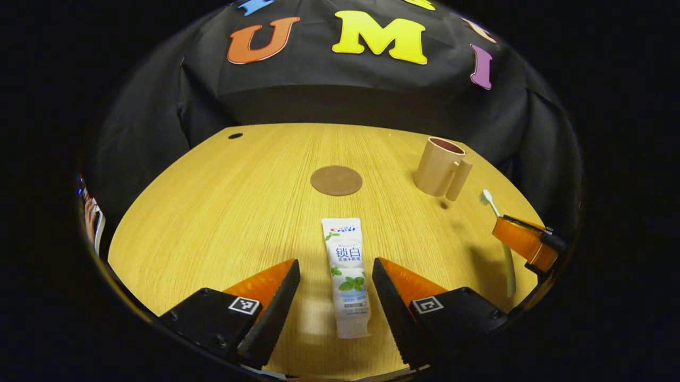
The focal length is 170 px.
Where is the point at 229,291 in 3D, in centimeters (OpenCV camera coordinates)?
(-7.3, 7.3, 7.8)

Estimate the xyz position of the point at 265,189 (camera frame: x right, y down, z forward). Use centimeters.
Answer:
(-13.2, -1.3, 28.5)

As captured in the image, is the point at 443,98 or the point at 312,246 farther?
the point at 443,98

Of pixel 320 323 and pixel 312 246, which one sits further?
pixel 312 246

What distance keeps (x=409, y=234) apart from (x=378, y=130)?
19.13 inches

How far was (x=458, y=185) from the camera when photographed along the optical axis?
0.761 ft

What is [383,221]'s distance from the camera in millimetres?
244

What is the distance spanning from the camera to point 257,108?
505 mm

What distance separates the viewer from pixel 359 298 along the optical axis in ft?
0.437

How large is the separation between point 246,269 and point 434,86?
79.4cm

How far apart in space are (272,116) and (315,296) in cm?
64.1

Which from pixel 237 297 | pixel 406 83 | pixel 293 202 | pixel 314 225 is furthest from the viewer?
pixel 406 83

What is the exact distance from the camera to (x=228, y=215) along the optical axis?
0.226 m

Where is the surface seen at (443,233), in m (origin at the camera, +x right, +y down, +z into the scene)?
(0.166, 0.069, 0.227)

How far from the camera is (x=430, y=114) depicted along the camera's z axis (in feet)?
1.757

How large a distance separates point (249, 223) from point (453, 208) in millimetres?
356

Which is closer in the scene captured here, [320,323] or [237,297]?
[237,297]

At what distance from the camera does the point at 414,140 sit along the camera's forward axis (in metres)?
0.532

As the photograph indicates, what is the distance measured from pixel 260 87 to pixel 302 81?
15.7 cm

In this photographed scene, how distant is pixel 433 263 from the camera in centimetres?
18.4

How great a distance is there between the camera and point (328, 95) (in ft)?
1.644

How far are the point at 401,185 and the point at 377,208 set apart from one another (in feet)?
0.315

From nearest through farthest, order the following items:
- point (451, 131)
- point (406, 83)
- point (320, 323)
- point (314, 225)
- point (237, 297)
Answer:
point (237, 297) < point (320, 323) < point (314, 225) < point (406, 83) < point (451, 131)
